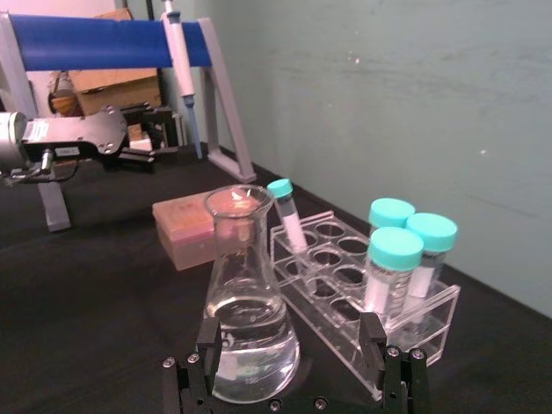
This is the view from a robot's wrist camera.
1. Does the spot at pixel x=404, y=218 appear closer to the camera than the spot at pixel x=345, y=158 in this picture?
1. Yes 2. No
1
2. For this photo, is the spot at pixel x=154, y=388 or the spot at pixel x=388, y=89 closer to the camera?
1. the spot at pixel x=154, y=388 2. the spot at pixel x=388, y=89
1
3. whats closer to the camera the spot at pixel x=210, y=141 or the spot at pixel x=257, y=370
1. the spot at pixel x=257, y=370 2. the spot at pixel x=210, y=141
1
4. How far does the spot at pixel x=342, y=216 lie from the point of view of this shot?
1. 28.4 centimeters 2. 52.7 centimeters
2
